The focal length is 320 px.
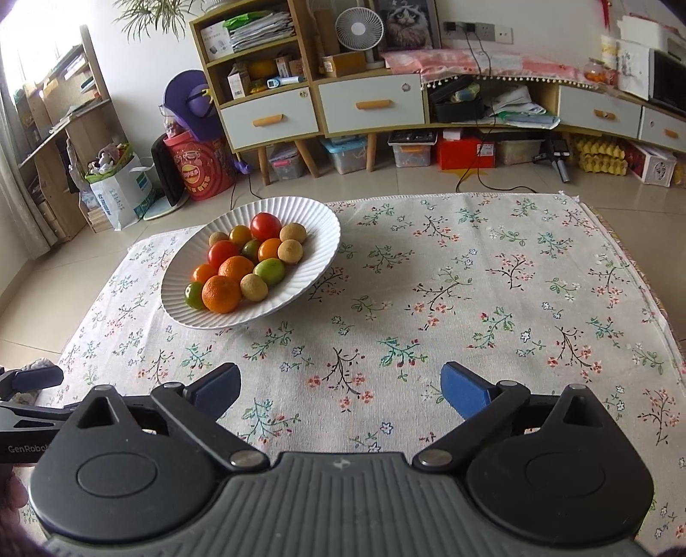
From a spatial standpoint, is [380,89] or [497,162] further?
[497,162]

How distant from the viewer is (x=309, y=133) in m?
1.07

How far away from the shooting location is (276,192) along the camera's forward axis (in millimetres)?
1208

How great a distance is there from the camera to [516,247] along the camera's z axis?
0.31m

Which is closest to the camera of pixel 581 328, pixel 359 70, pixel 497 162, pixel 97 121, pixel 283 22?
pixel 581 328

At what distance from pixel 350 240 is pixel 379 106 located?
0.84 m

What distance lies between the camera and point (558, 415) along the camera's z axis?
63mm

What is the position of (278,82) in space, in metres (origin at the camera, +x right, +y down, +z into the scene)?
(-0.224, -0.752, 0.961)

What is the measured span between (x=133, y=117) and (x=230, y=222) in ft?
4.99

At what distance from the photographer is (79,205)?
133.9 cm

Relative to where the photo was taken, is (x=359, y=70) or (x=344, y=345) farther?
(x=359, y=70)

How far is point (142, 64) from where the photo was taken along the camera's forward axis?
101.7 cm

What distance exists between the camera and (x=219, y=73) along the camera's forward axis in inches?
36.97

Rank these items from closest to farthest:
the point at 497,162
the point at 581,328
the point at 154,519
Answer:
the point at 154,519 < the point at 581,328 < the point at 497,162

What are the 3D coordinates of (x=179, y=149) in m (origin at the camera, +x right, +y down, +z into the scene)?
(-0.689, -0.608, 1.152)

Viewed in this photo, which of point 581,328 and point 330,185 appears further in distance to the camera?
point 330,185

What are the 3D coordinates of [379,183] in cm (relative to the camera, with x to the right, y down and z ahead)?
(14.4, -39.2, 111.1)

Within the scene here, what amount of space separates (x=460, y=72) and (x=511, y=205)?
79.7 centimetres

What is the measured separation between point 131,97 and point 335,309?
66.98 inches

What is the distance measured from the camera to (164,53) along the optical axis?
38.76 inches

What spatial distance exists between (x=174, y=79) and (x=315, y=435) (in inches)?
54.27

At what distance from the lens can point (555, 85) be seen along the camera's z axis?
2.539 feet

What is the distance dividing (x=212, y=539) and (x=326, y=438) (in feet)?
0.64
